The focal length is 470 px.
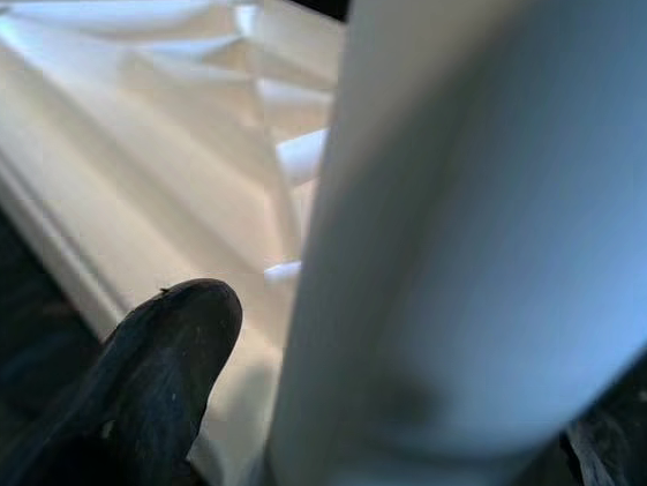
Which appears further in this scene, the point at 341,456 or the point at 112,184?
the point at 112,184

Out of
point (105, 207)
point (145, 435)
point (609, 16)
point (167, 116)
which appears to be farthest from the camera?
point (167, 116)

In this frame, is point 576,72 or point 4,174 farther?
point 4,174

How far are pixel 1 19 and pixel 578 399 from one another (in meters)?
0.392

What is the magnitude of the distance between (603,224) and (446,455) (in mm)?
36

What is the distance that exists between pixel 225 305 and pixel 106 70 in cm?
25.5

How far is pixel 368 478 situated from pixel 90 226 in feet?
0.471

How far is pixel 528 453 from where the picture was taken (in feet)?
0.217

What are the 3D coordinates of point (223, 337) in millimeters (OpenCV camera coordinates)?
(-19, 18, 89)

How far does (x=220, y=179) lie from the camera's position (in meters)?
0.216

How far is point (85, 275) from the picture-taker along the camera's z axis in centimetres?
15.4

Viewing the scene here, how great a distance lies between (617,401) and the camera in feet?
0.208

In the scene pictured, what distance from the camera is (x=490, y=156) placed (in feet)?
0.137

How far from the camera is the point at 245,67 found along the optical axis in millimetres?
345

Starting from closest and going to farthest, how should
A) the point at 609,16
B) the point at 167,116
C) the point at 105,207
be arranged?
the point at 609,16, the point at 105,207, the point at 167,116

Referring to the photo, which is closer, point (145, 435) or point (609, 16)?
point (609, 16)

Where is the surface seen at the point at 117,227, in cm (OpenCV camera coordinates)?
(-7.5, -0.5, 17.2)

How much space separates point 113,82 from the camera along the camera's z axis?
0.281m

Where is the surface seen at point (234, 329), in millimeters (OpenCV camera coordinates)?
(-18, 18, 95)

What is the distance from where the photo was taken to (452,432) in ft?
0.191

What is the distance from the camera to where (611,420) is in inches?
2.50

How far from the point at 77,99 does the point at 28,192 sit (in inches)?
4.10

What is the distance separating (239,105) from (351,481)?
25.3 cm
